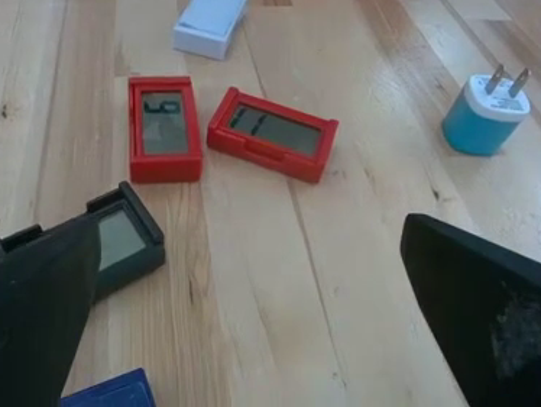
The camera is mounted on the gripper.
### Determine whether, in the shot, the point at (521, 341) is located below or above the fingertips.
The point at (521, 341) appears below the fingertips in the shot.

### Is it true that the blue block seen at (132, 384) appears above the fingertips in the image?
No.

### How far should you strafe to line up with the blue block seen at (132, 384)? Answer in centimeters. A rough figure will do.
Measured sideways from the fingers, the position of the blue block seen at (132, 384) is 4 cm left.

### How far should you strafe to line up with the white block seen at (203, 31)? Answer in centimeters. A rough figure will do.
Measured sideways from the fingers, the position of the white block seen at (203, 31) is 2 cm left.

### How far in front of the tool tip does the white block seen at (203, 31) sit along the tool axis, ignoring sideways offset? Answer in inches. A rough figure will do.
Ignoring sideways offset, the white block seen at (203, 31) is ahead of the fingertips along the gripper's axis by 8 in.

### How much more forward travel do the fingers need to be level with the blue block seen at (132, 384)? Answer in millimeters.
The gripper's remaining advance to be level with the blue block seen at (132, 384) is 27 mm.

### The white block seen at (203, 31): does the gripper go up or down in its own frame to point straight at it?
In the gripper frame, pointing straight at the white block seen at (203, 31) requires the gripper to move up.

